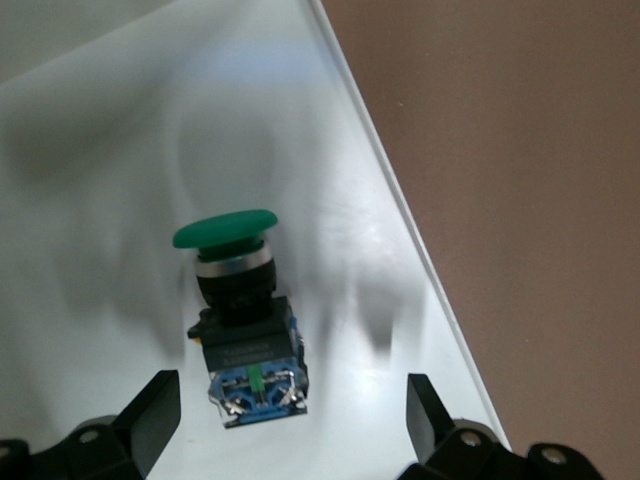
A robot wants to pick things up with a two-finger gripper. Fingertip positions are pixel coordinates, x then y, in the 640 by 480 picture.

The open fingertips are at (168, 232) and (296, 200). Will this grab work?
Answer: Yes

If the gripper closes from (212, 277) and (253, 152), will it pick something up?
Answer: No

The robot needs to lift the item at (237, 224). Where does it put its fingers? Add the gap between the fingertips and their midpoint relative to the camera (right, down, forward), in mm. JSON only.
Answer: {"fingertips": [[177, 319], [317, 293]], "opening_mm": 61, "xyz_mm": [-32, 28, 165]}

